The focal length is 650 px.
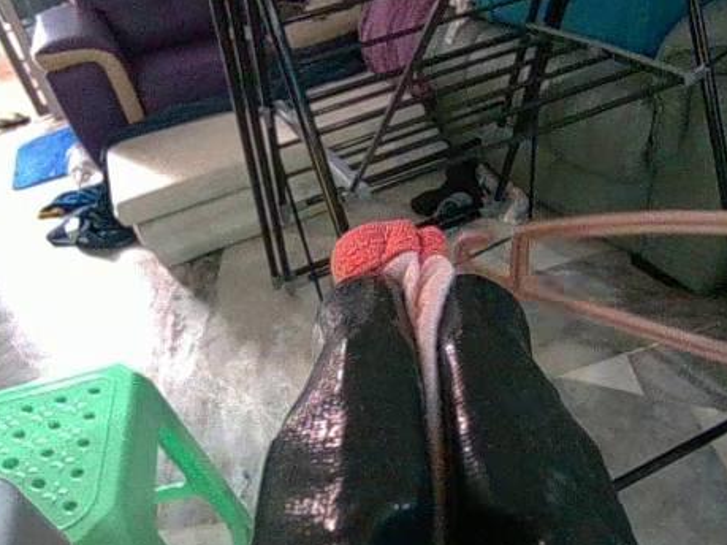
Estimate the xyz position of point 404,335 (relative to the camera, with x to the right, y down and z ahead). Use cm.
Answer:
(0.5, 0.8, 7.8)

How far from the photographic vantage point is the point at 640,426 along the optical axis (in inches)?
37.79

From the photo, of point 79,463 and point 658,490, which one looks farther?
point 658,490

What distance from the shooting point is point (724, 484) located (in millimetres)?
868

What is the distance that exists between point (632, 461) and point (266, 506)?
38.35 inches

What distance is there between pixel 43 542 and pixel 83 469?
38.7cm

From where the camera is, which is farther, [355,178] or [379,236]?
[355,178]

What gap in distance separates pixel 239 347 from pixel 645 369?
28.32 inches

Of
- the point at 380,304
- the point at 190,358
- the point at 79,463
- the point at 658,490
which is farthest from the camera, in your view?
the point at 190,358

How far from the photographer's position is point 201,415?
1.109m

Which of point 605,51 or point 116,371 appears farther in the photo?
point 605,51

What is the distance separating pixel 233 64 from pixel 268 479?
2.907 feet

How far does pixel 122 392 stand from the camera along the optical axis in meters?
0.649

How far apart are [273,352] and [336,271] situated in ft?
3.691

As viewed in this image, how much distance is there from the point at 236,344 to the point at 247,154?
403 mm

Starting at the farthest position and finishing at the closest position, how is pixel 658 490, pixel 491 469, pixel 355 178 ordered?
pixel 658 490 > pixel 355 178 > pixel 491 469

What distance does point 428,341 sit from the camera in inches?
3.05

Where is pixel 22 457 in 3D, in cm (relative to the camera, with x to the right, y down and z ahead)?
(-31.6, 17.2, 59.9)

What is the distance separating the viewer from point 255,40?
84.5 cm

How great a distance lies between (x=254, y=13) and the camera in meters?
0.816

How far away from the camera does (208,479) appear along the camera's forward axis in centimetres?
82.3

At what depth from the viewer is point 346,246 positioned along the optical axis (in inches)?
4.05

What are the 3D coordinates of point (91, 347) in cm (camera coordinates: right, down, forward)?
(-54.5, 15.1, 129.8)
